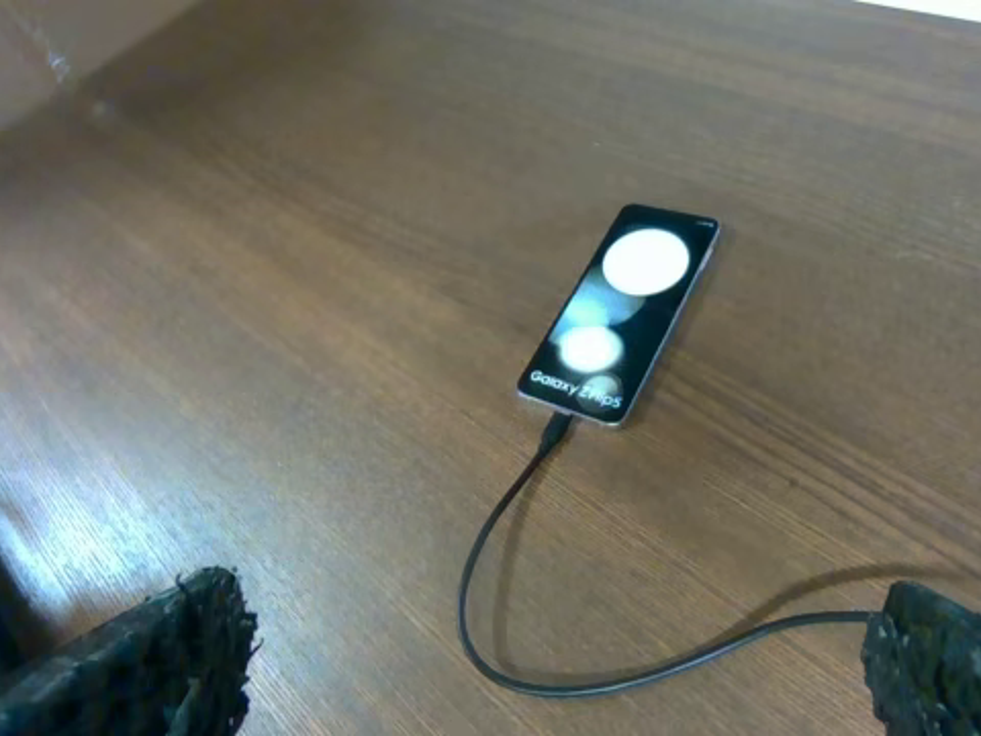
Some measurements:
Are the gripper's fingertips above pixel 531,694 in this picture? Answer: Yes.
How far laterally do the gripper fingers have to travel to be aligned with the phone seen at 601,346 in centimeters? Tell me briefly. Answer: 1.9 cm to the right, more or less.
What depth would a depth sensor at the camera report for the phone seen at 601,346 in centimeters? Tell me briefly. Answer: Estimated at 40.4 cm.
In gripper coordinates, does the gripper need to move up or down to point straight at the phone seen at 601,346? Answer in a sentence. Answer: The gripper should go down.
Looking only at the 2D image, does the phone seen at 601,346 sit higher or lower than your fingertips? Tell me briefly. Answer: The phone seen at 601,346 is higher in the 2D image.
